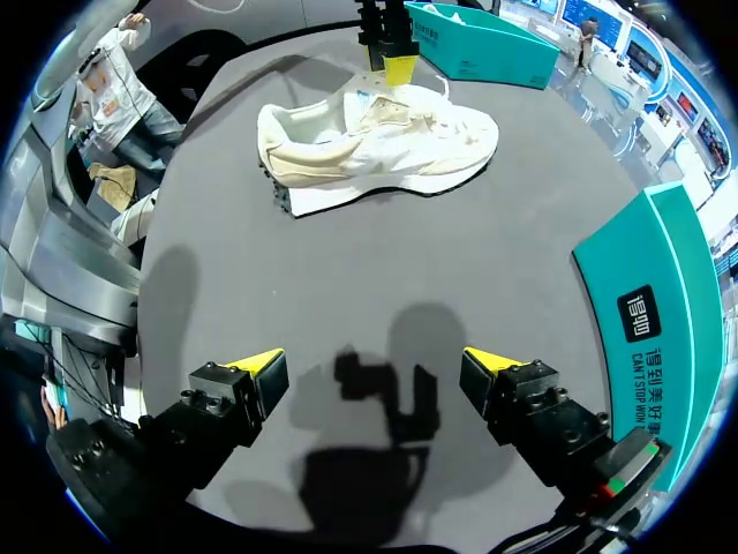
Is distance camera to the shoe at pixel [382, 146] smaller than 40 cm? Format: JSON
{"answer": true}
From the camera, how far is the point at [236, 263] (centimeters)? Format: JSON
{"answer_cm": 25.3}
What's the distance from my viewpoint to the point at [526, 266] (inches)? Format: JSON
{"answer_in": 9.3}
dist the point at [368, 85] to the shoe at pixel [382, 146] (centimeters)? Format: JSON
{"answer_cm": 6.5}
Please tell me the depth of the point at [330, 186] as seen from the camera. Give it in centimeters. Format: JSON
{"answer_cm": 24.8}
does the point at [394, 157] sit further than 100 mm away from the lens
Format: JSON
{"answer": true}
